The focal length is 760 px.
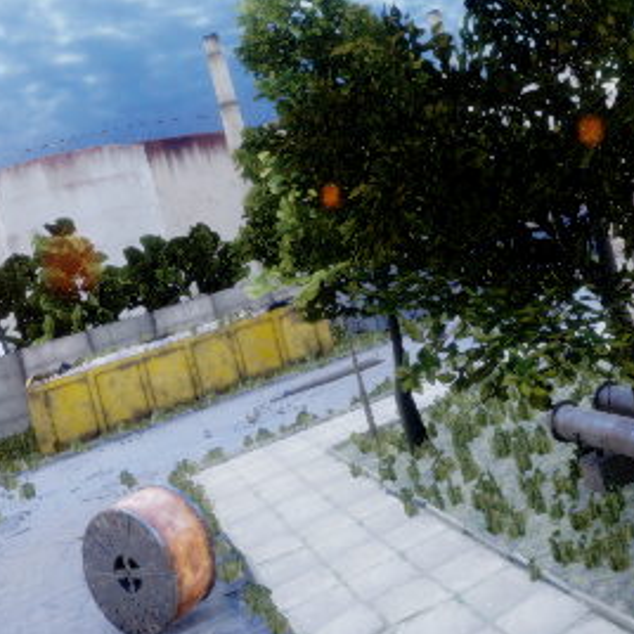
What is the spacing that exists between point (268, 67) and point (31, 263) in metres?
28.9

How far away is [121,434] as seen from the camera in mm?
30729

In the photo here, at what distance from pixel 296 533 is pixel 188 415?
16.0m

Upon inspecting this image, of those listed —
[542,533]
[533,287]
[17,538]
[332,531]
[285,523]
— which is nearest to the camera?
[533,287]

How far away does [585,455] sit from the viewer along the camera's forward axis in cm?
1320

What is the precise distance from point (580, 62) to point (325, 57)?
871 centimetres

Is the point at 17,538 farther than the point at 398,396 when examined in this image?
Yes

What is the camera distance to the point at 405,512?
580 inches

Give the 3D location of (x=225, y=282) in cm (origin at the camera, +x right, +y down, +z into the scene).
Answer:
(-483, -231, 4478)

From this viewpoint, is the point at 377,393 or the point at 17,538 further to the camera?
the point at 377,393

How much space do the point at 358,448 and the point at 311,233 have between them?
18.5 feet

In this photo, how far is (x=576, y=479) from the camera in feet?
43.9

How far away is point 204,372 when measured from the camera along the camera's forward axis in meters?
33.0

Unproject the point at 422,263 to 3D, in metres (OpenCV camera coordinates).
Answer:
(0.98, -0.51, 6.84)

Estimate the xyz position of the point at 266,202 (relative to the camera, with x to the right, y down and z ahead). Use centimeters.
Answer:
(-263, -668, 4309)

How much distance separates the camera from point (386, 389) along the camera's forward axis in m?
24.3

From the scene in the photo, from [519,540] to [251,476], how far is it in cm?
938

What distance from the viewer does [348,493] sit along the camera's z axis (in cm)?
1696

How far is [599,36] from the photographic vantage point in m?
8.44

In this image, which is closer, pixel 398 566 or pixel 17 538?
pixel 398 566

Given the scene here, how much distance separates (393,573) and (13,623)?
7.66m

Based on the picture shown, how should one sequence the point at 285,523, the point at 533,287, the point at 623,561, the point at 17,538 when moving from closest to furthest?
the point at 533,287 < the point at 623,561 < the point at 285,523 < the point at 17,538

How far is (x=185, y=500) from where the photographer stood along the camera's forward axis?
44.8 ft
